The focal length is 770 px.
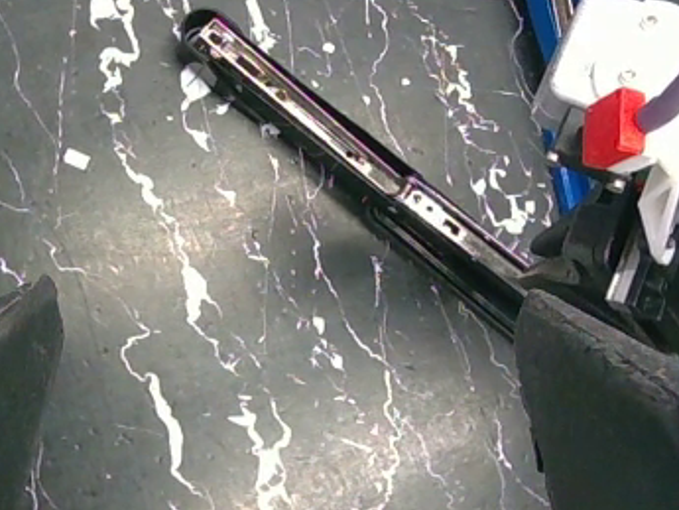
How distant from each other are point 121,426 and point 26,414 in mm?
262

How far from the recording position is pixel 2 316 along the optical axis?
0.12 m

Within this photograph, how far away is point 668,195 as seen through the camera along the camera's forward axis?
0.774 feet

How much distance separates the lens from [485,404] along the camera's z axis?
44.2cm

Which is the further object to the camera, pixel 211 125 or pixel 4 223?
pixel 211 125

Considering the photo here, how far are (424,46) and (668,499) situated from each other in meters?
0.39

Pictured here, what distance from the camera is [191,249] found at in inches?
15.62

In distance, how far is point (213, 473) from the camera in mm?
392

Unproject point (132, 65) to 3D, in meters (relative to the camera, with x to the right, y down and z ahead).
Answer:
(-0.109, -0.099, 0.394)

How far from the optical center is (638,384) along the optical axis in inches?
3.87

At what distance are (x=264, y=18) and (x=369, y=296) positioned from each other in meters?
0.16

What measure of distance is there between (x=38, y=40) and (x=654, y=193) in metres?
0.30

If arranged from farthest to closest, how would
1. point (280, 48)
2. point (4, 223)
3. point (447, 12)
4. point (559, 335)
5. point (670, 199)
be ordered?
point (447, 12), point (280, 48), point (4, 223), point (670, 199), point (559, 335)

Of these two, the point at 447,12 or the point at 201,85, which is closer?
the point at 201,85

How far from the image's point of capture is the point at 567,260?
27.9 centimetres

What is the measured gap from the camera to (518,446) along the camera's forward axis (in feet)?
1.47

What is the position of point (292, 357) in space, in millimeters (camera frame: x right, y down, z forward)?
(-25, 53, 409)

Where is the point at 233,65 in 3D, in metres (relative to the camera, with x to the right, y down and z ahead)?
(-0.054, -0.096, 0.387)

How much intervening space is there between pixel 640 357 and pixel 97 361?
317mm

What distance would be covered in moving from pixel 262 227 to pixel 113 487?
0.15 metres

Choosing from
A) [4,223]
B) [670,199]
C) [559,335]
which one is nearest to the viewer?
[559,335]

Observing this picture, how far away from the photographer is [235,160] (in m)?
0.41
